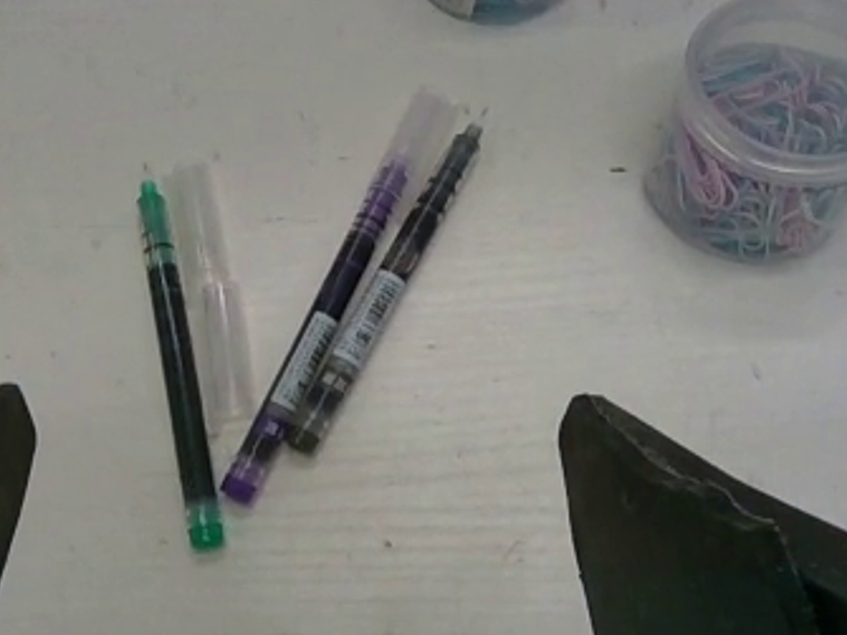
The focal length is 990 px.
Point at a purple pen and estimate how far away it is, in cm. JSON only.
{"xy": [420, 135], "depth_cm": 31.0}
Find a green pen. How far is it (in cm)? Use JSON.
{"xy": [185, 400], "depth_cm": 28.6}
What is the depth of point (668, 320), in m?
0.289
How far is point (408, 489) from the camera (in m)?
0.278
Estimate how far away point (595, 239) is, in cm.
30.0
